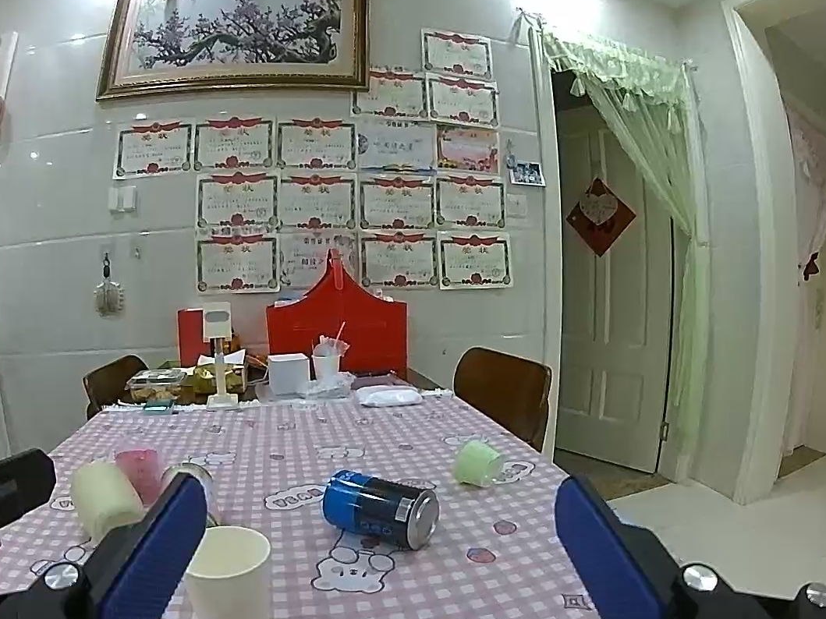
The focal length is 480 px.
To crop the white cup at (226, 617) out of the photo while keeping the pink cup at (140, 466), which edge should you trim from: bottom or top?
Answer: bottom
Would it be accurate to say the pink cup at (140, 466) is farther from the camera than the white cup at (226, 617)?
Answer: yes
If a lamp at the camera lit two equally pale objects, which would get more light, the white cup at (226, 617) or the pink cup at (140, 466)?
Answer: the white cup
